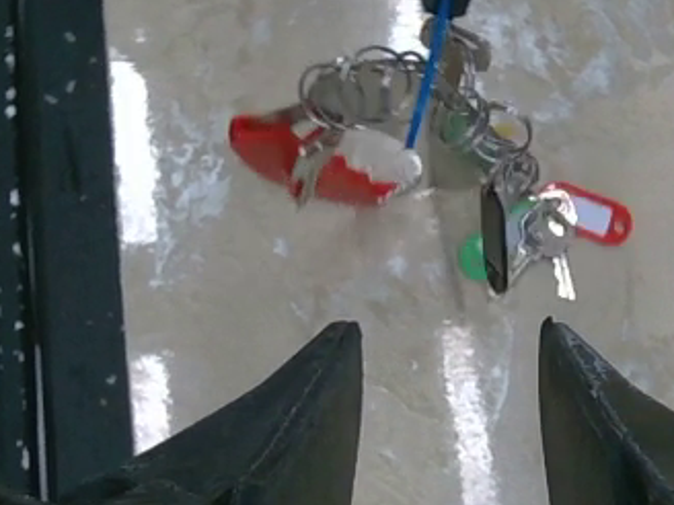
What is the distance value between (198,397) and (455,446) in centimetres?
11.5

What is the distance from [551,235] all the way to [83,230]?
216 millimetres

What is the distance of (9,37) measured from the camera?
1.314 ft

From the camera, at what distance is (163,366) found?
369 millimetres

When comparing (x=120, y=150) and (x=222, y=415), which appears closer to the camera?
(x=222, y=415)

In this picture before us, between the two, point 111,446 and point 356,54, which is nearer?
point 111,446

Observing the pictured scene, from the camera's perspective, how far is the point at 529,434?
36.1 centimetres

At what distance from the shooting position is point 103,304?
1.234ft

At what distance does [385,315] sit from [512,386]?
67 millimetres

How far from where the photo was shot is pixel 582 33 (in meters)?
0.41

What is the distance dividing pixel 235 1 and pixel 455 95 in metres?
0.19

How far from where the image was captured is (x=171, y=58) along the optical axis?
402 millimetres

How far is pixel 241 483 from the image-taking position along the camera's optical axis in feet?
0.26

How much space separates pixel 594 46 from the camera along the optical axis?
40.5cm

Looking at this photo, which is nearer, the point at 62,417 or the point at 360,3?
the point at 62,417

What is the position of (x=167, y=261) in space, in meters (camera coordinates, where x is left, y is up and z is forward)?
(0.075, -0.004, 0.380)

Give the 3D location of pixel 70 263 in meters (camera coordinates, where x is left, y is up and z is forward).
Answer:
(0.117, -0.005, 0.381)

